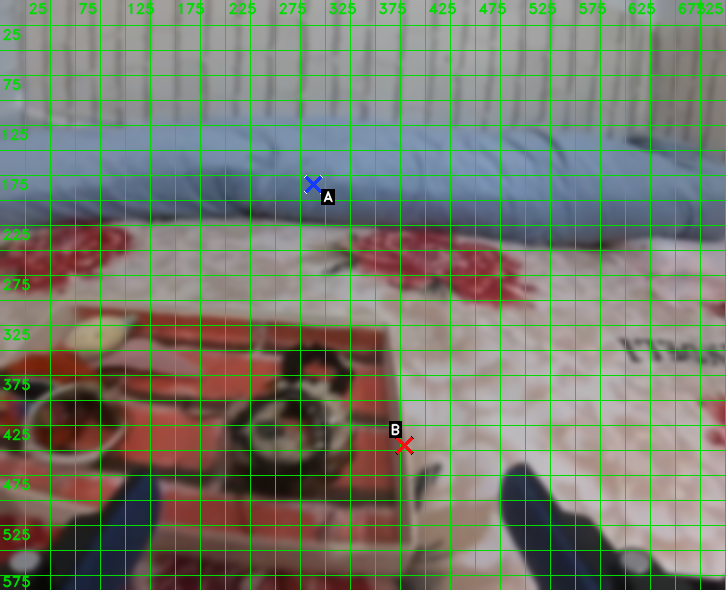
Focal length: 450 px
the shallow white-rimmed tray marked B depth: 277mm
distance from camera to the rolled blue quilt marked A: 716mm
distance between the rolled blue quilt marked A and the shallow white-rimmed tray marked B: 531mm
